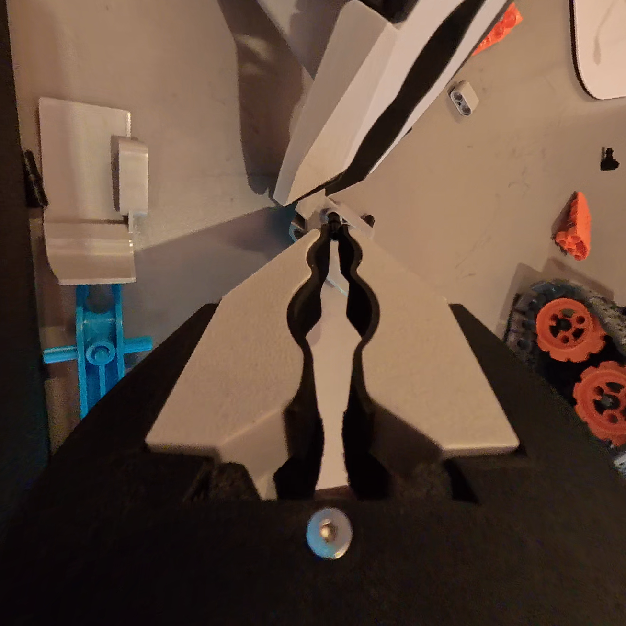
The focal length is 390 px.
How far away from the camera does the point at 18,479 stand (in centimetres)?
12.0

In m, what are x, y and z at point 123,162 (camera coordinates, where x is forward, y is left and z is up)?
(0.114, 0.056, 0.046)

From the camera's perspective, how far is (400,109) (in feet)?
0.42

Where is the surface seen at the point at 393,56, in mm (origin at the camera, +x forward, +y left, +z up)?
(89, -21, 65)

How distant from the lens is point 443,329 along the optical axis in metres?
0.09

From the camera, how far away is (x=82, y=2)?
0.364 feet

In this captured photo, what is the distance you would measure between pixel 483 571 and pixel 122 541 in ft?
0.15

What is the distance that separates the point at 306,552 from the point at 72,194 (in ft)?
0.40

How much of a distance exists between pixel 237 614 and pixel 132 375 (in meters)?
0.05

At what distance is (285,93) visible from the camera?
5.65 inches

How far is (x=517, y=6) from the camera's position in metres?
0.19

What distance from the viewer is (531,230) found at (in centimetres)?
22.6

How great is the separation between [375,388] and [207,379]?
0.03m

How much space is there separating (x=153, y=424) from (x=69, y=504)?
1.5 cm

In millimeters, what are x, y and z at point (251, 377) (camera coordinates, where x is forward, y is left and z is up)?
(78, 12, -12)

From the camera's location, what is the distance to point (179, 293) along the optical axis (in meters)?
0.14

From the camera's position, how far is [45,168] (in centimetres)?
11.6

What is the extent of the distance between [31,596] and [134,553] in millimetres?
13
